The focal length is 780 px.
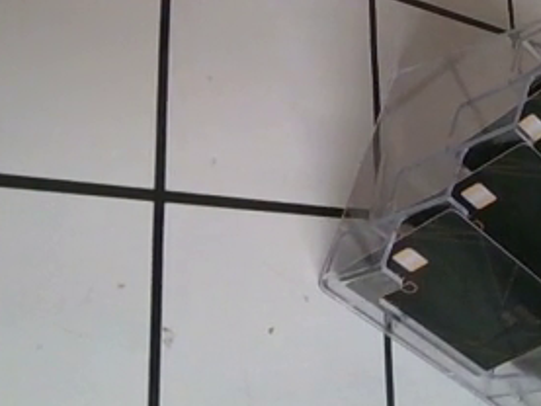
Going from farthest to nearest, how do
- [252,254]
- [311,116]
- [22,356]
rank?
[311,116], [252,254], [22,356]

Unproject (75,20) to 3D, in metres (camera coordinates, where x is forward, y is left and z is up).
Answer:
(0.245, 0.062, 0.058)

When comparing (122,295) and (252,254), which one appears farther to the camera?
(252,254)

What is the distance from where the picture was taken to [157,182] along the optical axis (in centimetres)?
25.6

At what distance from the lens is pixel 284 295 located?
0.280 metres

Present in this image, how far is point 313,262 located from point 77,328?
0.092m

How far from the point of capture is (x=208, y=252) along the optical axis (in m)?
0.263

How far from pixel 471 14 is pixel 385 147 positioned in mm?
100

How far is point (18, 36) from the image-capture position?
233 mm

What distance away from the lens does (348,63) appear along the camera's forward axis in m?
0.313

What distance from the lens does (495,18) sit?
37.8 cm

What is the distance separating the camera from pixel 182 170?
0.262 m

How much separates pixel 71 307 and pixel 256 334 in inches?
2.62

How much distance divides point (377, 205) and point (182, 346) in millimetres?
89

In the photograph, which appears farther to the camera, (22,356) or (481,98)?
(481,98)

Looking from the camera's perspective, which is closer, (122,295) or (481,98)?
(122,295)

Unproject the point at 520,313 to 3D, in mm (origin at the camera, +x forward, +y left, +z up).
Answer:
(295, -95, -41)

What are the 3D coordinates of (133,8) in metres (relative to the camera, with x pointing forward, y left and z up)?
(0.258, 0.046, 0.066)

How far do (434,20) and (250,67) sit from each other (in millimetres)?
112

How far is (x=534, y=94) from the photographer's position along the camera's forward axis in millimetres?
259

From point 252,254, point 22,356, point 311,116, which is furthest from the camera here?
point 311,116

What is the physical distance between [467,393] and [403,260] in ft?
0.276

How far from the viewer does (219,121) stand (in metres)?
0.272
